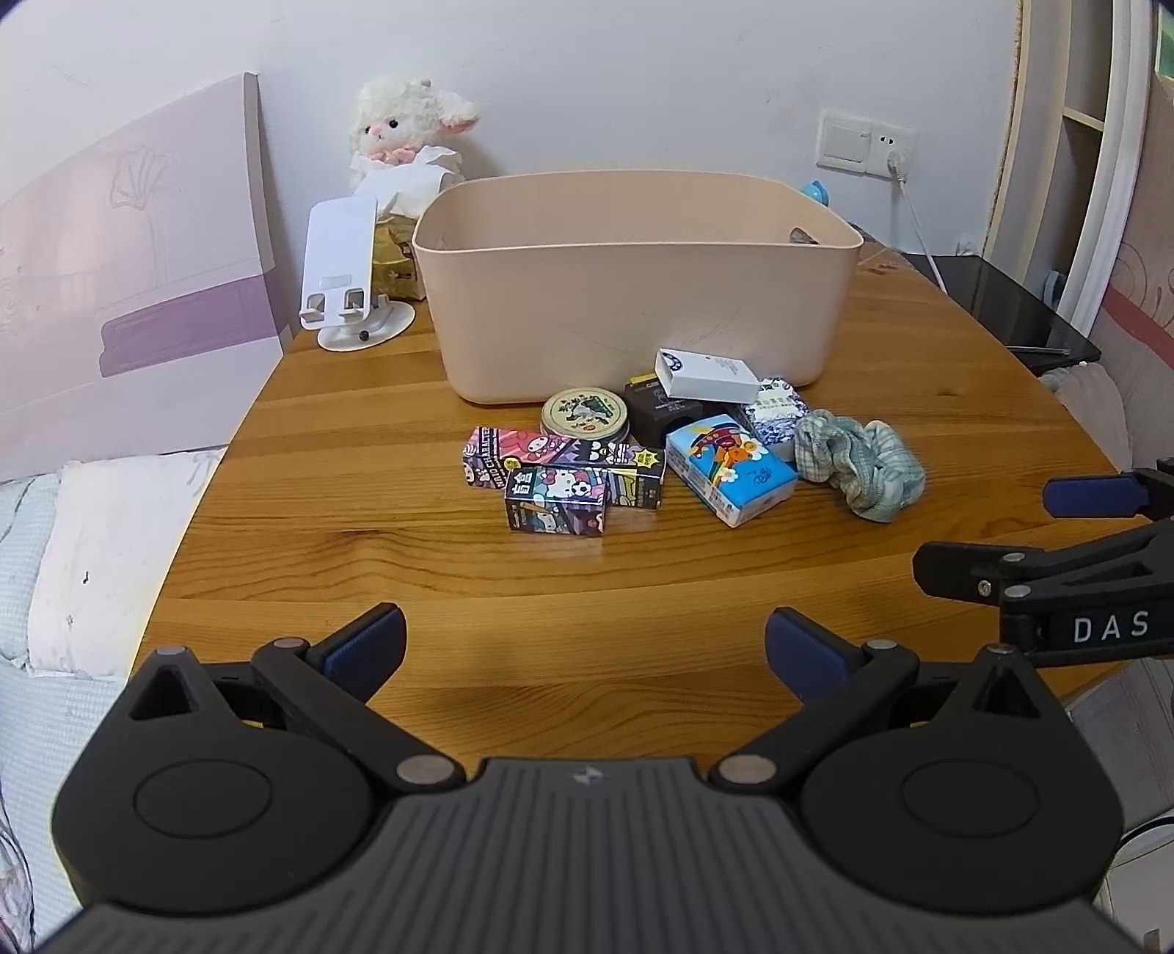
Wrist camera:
Q: Looking at the blue tissue pack, how wide is it? Roughly is fine.
A: From the image, the width of the blue tissue pack is estimated at 7 centimetres.
Q: Where along the depth axis is the green scrunchie, counting from the camera? Roughly is fine.
A: The depth of the green scrunchie is 26 centimetres.
Q: So which is further, the plush lamb or the blue tissue pack?
A: Of the plush lamb and the blue tissue pack, the camera is farther from the plush lamb.
Q: Is it the wooden table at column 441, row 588 or the white box that's farther from the camera?
A: Of the wooden table and the white box, the camera is farther from the white box.
Q: Which of these is closer to the viewer: the round tin or the white phone stand?
A: Of the round tin and the white phone stand, the camera is closer to the round tin.
